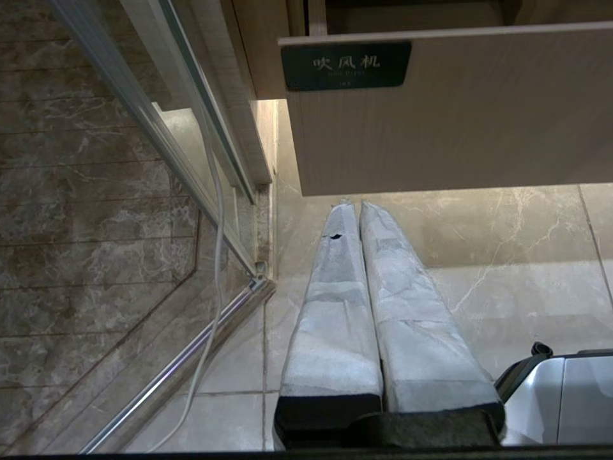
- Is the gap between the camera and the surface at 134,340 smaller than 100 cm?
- yes
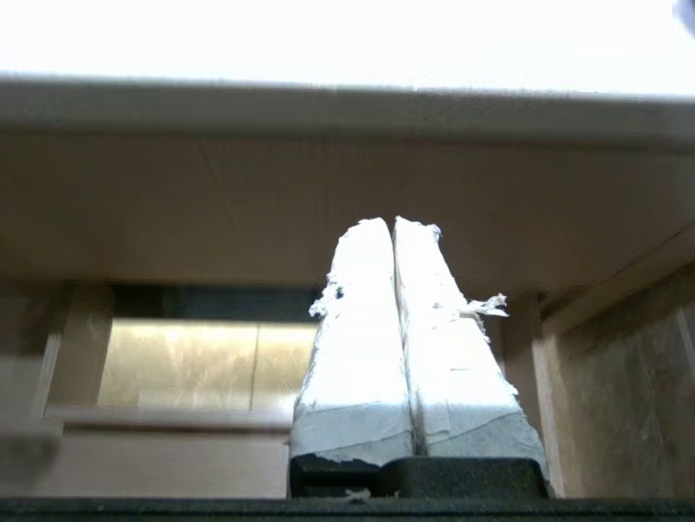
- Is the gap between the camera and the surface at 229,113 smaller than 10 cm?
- no
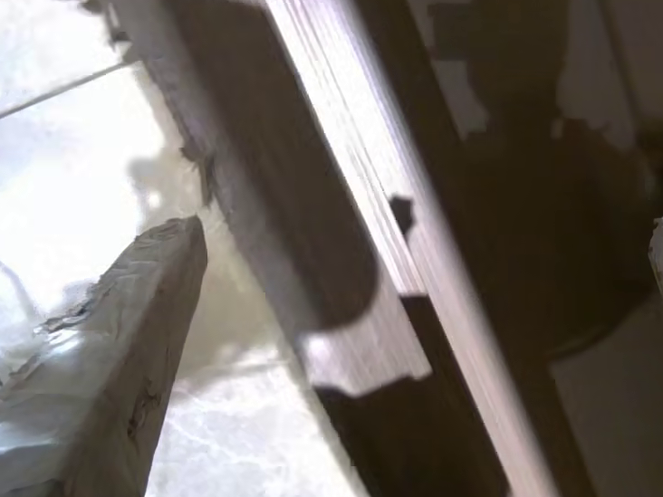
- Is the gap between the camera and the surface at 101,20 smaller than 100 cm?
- yes
